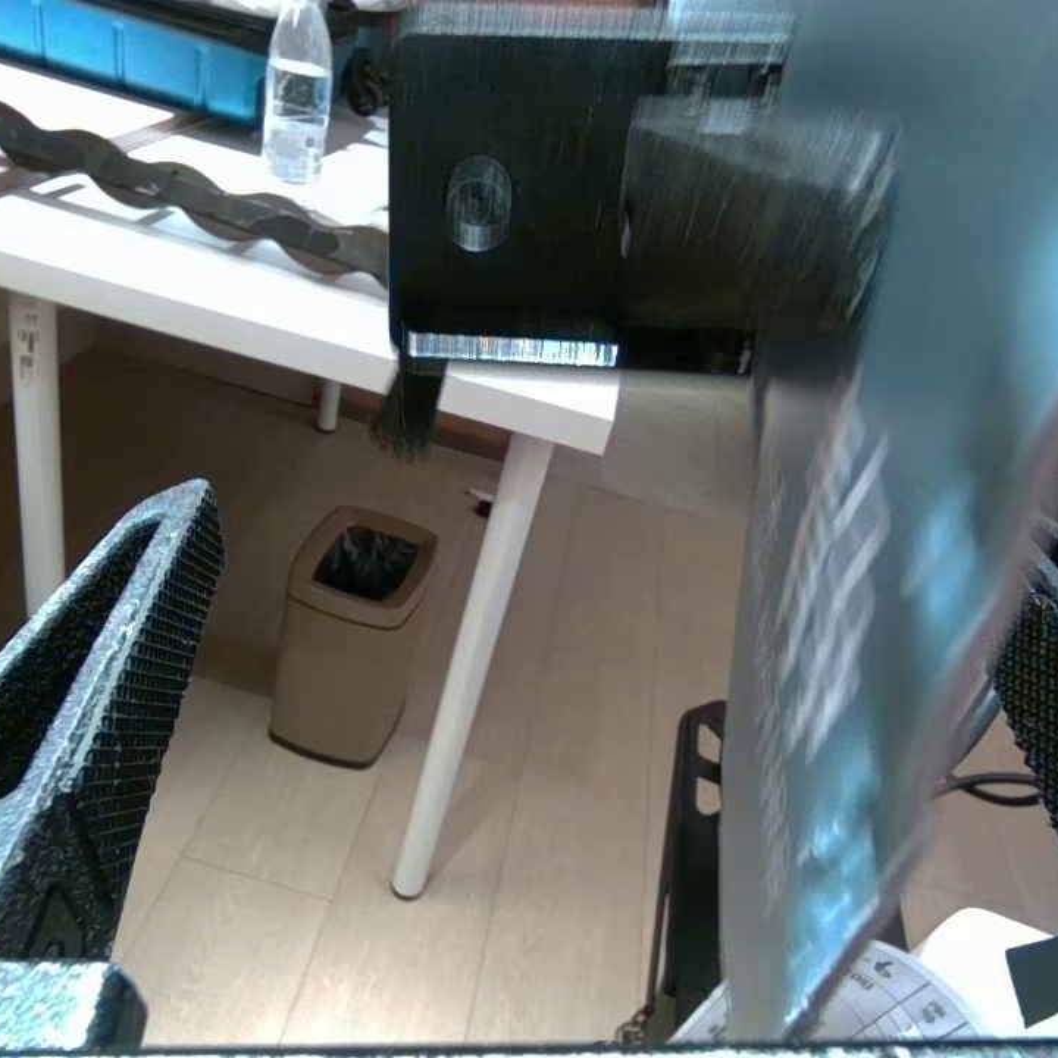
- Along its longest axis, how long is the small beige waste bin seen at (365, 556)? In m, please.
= 0.35
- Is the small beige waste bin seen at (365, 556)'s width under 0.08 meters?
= no
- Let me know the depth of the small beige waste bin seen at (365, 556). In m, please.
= 1.30
